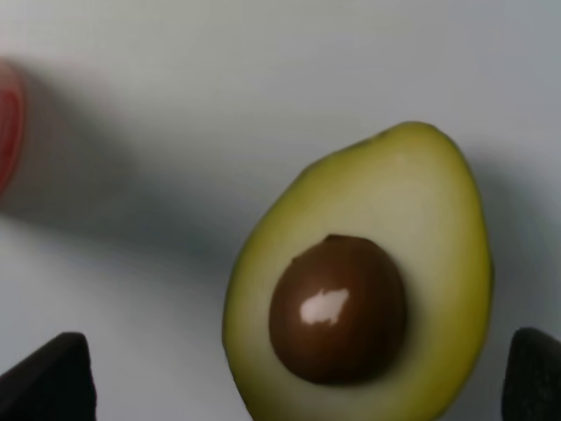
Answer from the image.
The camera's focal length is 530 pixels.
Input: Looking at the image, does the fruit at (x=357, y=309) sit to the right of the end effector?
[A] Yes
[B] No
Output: A
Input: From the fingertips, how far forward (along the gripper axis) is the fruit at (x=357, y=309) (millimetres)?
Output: 11 millimetres
